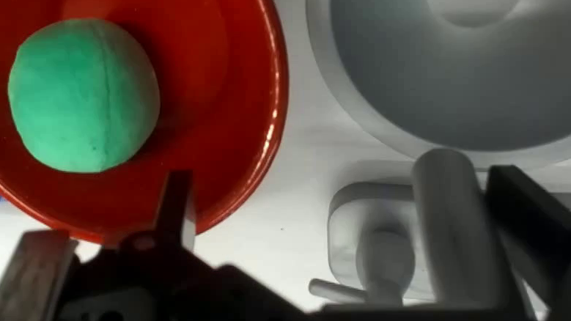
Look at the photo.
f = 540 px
* **the sink at pixel (509, 95) → the spot at (295, 280) length:** 15.2 cm
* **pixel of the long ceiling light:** long ceiling light not found
* **true distance the spot at (238, 92) to the spot at (403, 156):** 9.2 cm
* **distance from camera to the spot at (560, 185):** 27.8 cm
